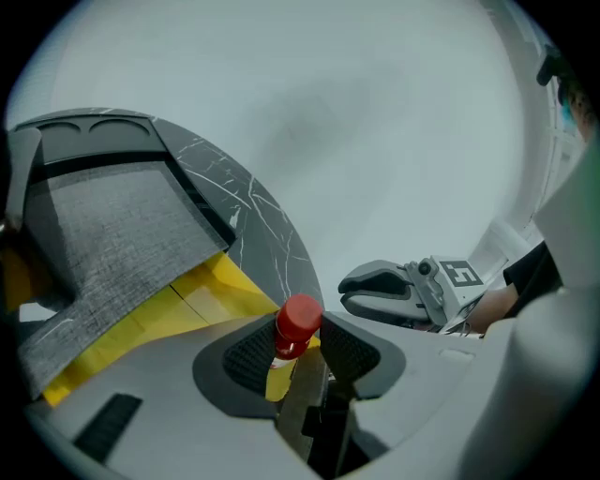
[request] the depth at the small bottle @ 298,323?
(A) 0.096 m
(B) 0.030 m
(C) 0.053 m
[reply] A
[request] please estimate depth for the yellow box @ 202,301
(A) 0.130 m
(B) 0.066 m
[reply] A
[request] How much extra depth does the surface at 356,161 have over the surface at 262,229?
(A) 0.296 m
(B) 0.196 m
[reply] B
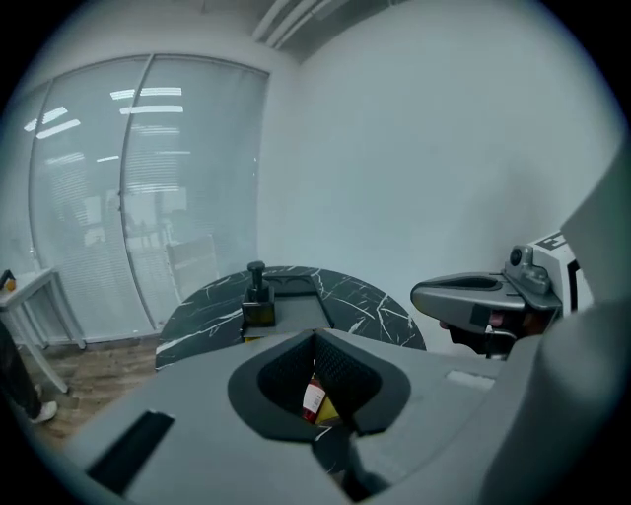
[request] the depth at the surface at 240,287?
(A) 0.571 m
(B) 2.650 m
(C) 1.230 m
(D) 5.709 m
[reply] A
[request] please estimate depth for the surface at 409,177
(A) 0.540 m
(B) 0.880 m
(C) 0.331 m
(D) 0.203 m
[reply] A
